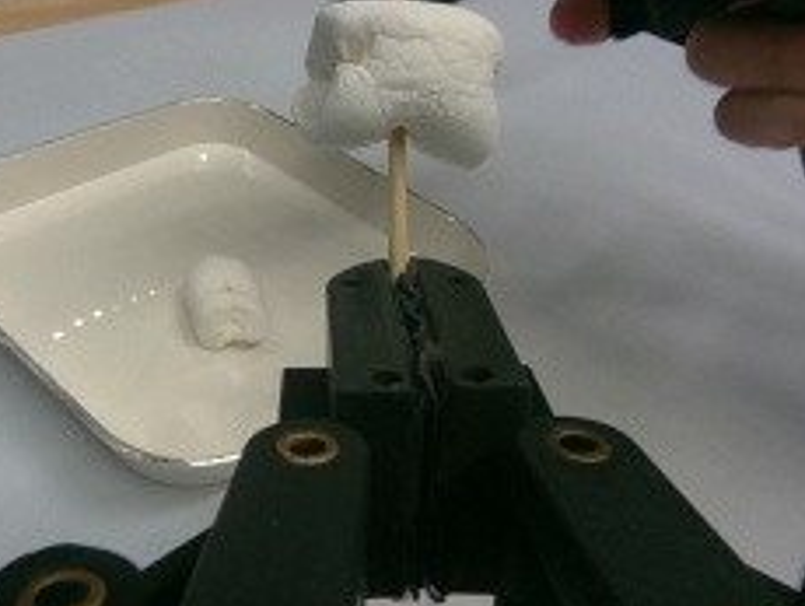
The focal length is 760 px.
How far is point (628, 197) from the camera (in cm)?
34.3
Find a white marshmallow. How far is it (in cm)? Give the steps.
Pixel: (218, 292)
Opposite edges: (192, 313), (258, 291)
Apparent size = √((258 − 192)² + (313 − 291)²) = 70 px
Actual size ≈ 2.3 cm
Distance from the camera = focal length × actual size ÷ apparent size = 760 × 2.3 ÷ 70 = 25.0 cm
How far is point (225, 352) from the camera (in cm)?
23.2
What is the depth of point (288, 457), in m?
0.072
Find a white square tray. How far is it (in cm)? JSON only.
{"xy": [64, 232], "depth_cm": 26.3}
